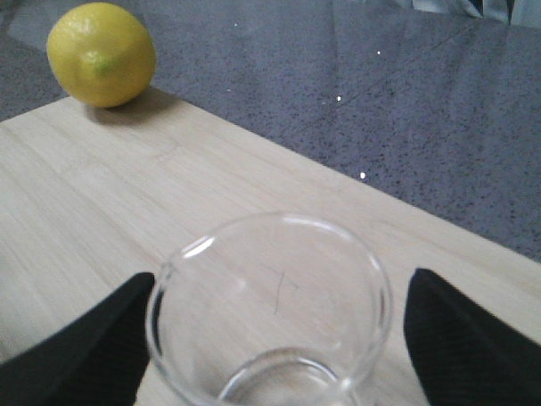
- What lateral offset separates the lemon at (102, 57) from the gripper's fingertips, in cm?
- Close to 10.7 centimeters left.
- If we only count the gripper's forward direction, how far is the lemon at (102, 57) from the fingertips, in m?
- 0.170 meters in the pointing direction.
